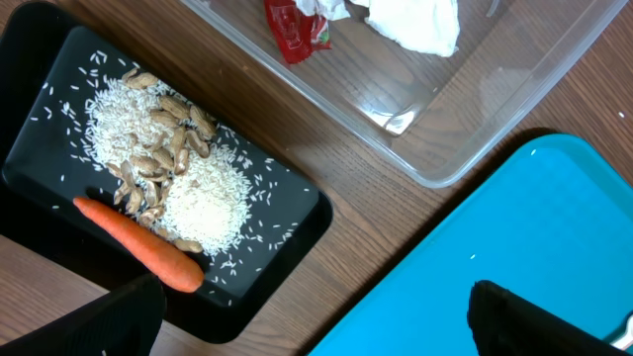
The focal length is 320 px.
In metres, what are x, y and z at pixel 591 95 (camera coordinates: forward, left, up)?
(0.285, -0.245, 0.075)

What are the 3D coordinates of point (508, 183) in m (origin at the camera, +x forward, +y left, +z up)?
(0.303, -0.182, -0.005)

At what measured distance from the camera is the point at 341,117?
0.186 m

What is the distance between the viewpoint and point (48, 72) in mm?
260

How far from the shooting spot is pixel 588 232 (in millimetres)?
324

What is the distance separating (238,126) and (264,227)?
9.9 centimetres

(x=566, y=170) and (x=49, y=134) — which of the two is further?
(x=566, y=170)

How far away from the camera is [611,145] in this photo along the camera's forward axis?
30.0cm

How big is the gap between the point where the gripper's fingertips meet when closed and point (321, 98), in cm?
12.4

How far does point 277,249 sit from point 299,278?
0.042 metres

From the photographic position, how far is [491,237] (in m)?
0.321

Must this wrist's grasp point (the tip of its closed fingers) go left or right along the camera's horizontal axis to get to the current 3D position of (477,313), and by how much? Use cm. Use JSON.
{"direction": "right", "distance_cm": 4.7}

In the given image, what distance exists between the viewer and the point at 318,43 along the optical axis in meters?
0.240

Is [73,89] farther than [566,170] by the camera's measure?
No

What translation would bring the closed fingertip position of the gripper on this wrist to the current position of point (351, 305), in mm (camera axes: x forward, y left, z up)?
(251, -37, -103)

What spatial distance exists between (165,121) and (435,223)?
0.266 meters

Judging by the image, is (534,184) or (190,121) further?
(534,184)

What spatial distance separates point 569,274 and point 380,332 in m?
0.211

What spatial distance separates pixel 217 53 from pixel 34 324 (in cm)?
34.8

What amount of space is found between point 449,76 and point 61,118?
33.4 cm

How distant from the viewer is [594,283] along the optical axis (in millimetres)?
343

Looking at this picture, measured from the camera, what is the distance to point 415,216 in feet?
1.035

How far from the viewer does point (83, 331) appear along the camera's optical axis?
0.209 ft

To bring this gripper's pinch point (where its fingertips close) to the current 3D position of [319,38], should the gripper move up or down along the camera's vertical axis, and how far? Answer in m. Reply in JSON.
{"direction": "up", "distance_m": 0.139}

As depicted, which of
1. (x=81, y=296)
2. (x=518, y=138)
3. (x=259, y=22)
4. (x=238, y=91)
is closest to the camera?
(x=259, y=22)

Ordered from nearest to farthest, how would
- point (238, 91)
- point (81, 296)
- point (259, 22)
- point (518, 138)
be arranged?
1. point (259, 22)
2. point (238, 91)
3. point (518, 138)
4. point (81, 296)

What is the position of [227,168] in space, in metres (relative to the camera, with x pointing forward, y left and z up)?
(0.289, 0.081, 0.009)
